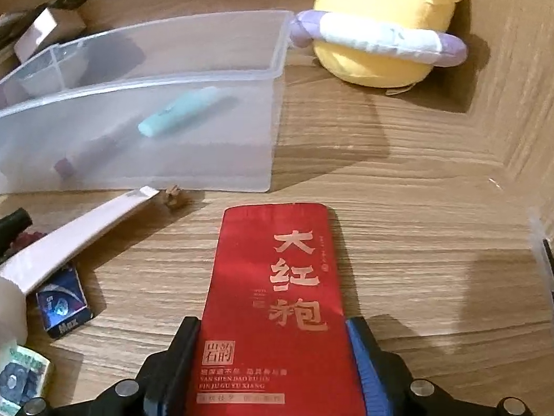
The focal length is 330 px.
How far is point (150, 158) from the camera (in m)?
0.17
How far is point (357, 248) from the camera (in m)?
0.16
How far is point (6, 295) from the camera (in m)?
0.11
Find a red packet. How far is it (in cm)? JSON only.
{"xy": [275, 405], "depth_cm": 8.2}
